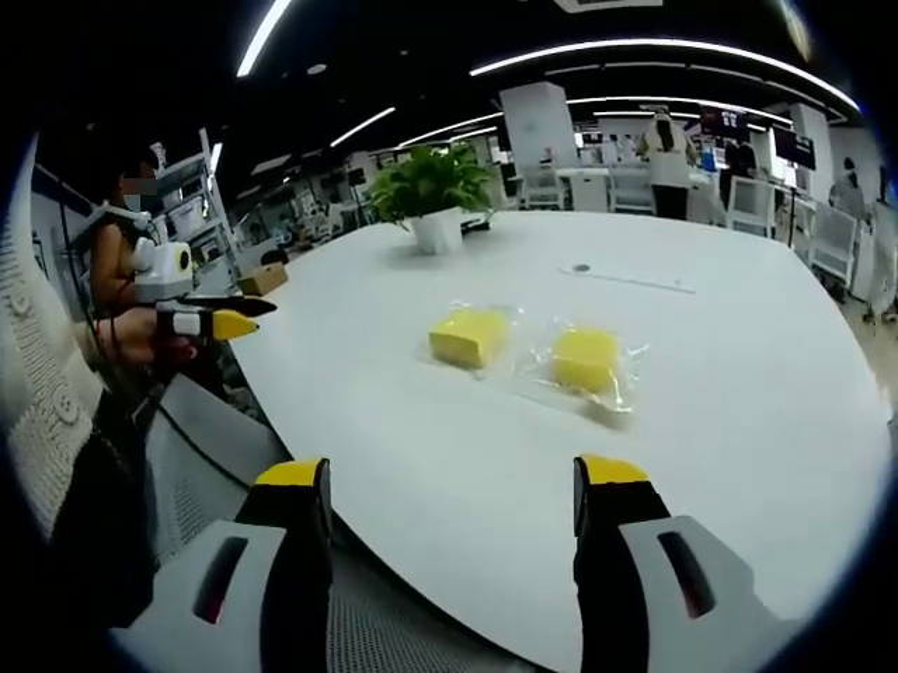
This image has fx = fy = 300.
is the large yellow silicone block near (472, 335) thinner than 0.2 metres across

Yes.

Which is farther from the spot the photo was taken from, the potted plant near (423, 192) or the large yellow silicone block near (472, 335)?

For the potted plant near (423, 192) versus the large yellow silicone block near (472, 335), the deeper object is the potted plant.

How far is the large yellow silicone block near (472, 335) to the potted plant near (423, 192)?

The large yellow silicone block near (472, 335) and the potted plant near (423, 192) sit about 0.538 metres from each other.

